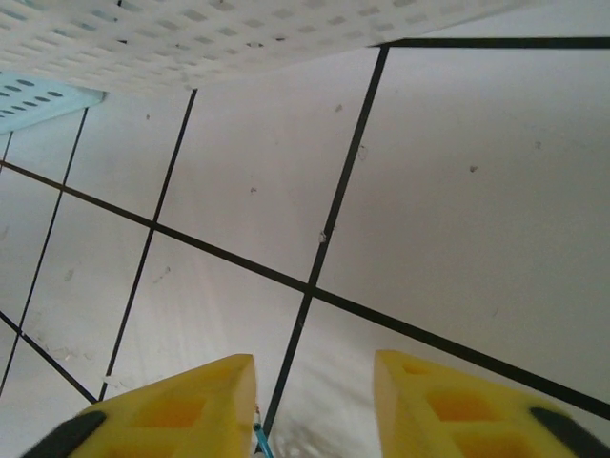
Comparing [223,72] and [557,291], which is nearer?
[557,291]

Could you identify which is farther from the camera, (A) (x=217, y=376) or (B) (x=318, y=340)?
(B) (x=318, y=340)

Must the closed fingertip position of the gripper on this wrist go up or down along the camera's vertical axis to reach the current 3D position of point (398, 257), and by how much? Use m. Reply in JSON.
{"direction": "up", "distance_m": 0.026}

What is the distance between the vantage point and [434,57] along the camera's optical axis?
134mm

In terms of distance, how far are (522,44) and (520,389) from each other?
10.6 centimetres

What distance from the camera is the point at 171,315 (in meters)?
0.181

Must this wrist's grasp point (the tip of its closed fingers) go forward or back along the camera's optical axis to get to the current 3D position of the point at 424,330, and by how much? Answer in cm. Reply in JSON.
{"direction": "forward", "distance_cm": 2.9}

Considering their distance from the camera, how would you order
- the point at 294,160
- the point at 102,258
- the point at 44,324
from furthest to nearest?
the point at 44,324 > the point at 102,258 > the point at 294,160

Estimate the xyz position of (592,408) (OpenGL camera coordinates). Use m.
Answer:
(0.076, -0.046, -0.099)

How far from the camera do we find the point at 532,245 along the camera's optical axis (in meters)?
0.111

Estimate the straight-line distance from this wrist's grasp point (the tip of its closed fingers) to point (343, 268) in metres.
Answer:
0.053

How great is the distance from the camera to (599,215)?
0.104 meters

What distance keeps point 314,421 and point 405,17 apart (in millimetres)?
140

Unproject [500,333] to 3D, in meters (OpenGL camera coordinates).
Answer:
(0.059, -0.030, -0.112)

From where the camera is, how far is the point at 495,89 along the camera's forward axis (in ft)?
0.400

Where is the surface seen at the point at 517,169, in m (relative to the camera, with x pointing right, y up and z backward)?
(0.066, 0.020, -0.116)

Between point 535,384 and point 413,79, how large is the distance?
106 millimetres

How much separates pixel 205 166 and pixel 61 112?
14.2cm

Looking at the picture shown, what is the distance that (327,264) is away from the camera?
14.3 centimetres

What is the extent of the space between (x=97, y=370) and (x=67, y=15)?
0.572ft

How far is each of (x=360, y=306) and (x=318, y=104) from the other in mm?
83

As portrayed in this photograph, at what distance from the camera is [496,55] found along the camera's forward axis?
0.123 meters

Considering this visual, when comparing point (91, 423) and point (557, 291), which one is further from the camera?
point (557, 291)

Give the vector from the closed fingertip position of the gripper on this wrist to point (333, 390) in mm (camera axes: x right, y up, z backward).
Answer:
(8, -22, -42)

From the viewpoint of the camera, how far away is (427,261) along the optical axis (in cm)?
12.5

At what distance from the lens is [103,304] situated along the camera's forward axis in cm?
20.9

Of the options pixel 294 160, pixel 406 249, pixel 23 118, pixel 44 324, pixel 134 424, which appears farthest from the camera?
pixel 23 118
